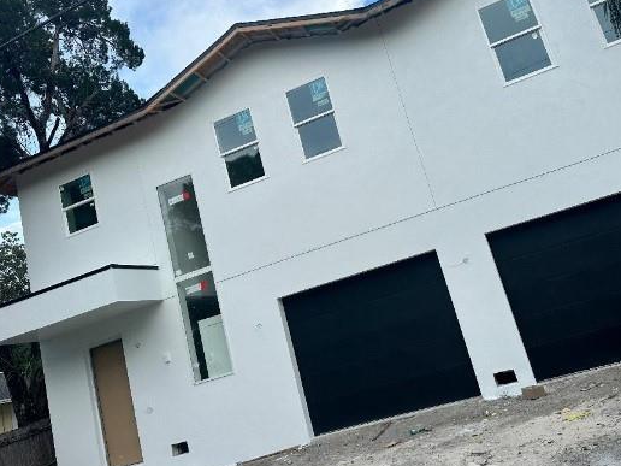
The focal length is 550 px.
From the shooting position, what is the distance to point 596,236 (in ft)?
28.6

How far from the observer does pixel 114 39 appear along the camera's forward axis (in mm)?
18967

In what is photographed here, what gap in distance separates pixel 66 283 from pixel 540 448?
354 inches

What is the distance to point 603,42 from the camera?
872 centimetres

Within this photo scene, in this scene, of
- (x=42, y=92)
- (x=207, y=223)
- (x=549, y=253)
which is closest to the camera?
(x=549, y=253)

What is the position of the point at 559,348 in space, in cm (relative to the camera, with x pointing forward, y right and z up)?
(880, 406, -188)

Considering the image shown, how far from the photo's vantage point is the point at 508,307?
9010 millimetres

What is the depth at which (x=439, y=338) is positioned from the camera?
9.46 m

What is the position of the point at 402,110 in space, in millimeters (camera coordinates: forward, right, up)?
(9876, 1702, 2265)

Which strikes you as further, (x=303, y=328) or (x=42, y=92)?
(x=42, y=92)

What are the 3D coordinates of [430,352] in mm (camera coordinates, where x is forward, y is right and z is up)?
(9522, 2095, -2069)

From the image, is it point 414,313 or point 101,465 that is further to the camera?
point 101,465

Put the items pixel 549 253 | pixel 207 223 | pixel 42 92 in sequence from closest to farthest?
pixel 549 253
pixel 207 223
pixel 42 92

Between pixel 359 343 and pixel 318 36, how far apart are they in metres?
6.01

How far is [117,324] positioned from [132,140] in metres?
4.01

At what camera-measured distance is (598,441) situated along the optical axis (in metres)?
5.44

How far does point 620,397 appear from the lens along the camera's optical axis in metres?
6.80

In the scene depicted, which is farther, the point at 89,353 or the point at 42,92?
the point at 42,92

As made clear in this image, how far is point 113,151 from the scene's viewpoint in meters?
12.5

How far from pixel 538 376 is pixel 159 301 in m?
7.40

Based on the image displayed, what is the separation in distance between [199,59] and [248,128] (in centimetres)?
168

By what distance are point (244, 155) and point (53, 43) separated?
11364 mm

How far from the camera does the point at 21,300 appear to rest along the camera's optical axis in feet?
37.6
